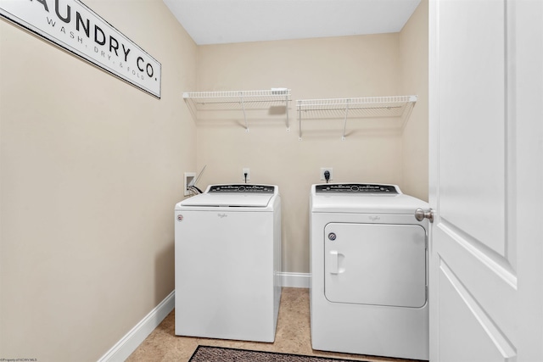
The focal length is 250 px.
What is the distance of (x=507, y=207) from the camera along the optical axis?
52cm

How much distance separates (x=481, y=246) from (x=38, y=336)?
1.59 m

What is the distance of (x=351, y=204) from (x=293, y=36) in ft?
5.66

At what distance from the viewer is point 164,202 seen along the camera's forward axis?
1.92m

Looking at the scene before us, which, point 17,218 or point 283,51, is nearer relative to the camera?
point 17,218

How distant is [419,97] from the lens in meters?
1.94

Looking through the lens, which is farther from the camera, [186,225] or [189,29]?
[189,29]

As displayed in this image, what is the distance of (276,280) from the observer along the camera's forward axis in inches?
71.4

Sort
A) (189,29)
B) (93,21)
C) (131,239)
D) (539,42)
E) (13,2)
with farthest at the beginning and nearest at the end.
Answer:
1. (189,29)
2. (131,239)
3. (93,21)
4. (13,2)
5. (539,42)

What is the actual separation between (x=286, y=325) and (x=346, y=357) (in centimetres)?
47

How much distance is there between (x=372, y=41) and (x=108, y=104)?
87.6 inches

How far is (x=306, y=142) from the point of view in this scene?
239 centimetres

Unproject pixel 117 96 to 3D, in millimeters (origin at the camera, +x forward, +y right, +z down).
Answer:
(1431, -879, -484)

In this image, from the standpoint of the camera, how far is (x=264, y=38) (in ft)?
7.81

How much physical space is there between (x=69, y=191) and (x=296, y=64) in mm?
2063

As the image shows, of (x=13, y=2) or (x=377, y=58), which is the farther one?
(x=377, y=58)

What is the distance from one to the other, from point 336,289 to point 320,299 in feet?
0.39

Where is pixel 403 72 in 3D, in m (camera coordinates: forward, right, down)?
(2.23, 1.17, -0.96)

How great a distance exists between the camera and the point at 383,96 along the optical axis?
2.30 meters

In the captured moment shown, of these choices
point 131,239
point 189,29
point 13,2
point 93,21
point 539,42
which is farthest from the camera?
point 189,29

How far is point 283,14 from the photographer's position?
2.03 meters

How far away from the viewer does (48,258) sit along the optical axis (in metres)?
1.05

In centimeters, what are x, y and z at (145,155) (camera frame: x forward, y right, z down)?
(169, -85, -17)
